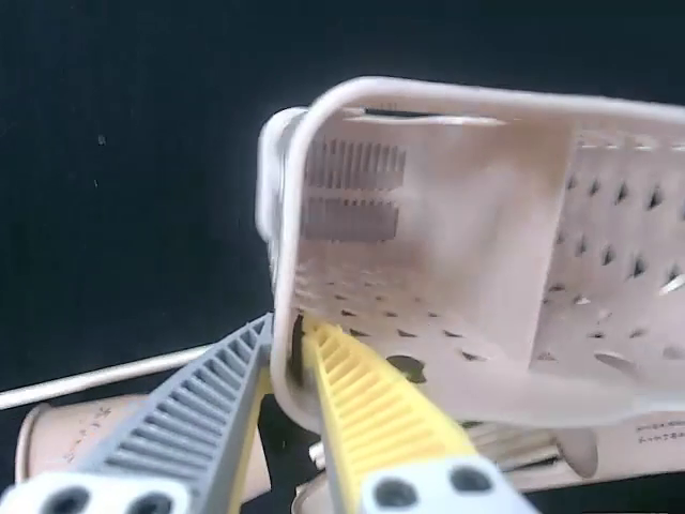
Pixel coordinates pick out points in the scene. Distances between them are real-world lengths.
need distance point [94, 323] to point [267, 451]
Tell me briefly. It comes to 11.3 cm.
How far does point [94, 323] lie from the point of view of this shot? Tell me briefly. 25.9 cm, roughly.
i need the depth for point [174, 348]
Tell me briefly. It's roughly 26.0 cm from the lens.
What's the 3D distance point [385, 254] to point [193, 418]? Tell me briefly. Best guess: 16.1 cm.
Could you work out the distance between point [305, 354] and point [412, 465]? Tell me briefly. My estimate is 4.9 cm.
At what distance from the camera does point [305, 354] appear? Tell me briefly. Its depth is about 12.2 cm.
